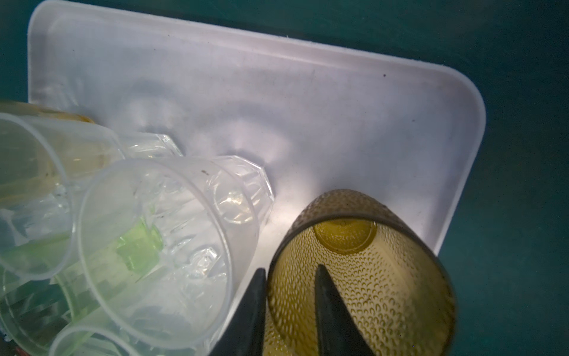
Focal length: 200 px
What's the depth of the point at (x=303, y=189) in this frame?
16.2 cm.

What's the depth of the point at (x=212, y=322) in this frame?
8.8 cm.

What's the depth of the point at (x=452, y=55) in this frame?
13.1 cm.

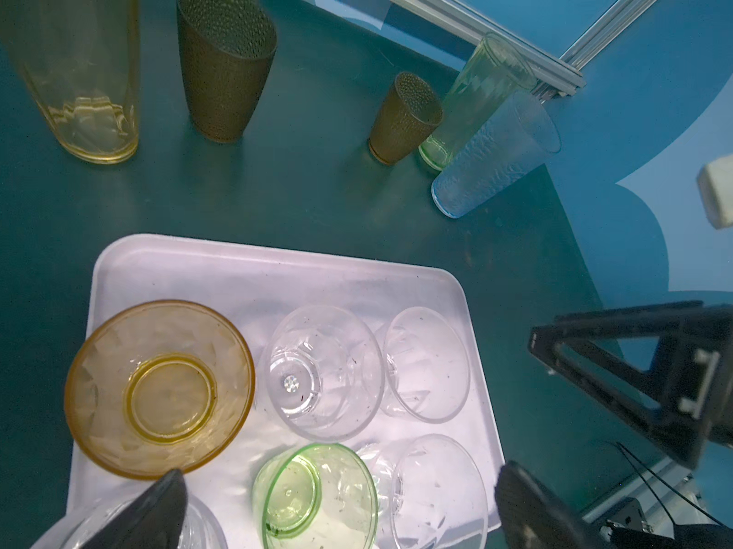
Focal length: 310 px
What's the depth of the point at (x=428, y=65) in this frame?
58.8 cm.

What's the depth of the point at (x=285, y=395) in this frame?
24.6 cm.

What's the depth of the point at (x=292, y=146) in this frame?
35.4 cm.

